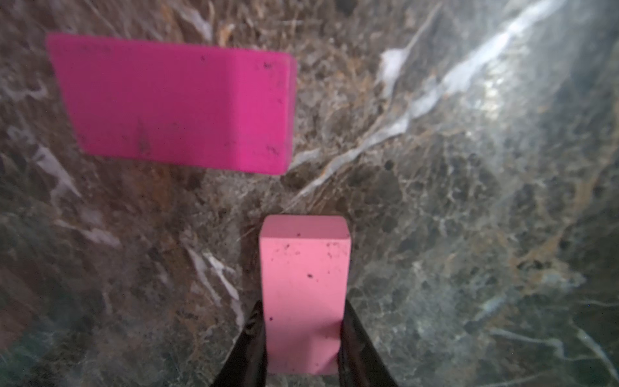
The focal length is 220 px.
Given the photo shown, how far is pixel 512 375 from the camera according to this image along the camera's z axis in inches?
4.39

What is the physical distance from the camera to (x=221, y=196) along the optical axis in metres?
0.081

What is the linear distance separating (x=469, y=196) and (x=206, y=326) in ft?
0.425

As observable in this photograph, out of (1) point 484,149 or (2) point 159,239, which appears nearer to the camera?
(1) point 484,149

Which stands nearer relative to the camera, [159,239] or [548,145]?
[548,145]

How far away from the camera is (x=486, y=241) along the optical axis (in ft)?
0.270

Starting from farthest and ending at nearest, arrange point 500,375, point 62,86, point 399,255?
point 500,375 → point 399,255 → point 62,86

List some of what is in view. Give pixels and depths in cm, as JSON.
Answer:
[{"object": "pink block", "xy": [303, 268], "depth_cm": 7.1}, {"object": "magenta block", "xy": [176, 106], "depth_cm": 5.5}]

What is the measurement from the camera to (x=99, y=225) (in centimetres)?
9.0

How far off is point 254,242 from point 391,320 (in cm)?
7.1

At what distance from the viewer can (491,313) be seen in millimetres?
96

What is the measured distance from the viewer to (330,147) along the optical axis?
7.1cm

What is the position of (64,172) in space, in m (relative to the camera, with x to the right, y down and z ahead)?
(-0.095, -0.008, 0.081)

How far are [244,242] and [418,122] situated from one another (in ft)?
0.245

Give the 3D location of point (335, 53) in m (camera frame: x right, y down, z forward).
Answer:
(0.007, -0.037, 0.061)

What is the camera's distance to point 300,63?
2.45 inches

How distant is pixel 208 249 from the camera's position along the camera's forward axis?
3.61 inches

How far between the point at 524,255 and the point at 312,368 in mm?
89
